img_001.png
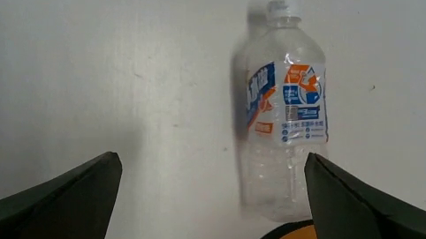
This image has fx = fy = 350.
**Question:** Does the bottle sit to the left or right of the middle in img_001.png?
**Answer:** right

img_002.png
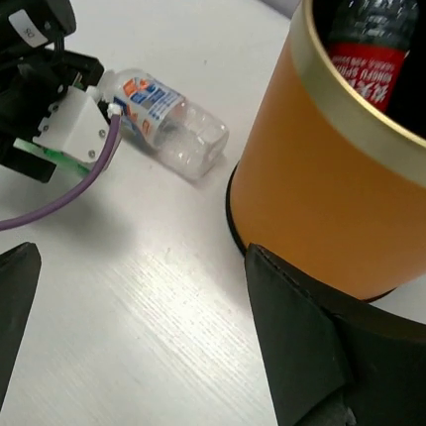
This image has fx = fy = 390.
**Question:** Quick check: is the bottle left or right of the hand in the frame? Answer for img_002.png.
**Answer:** right

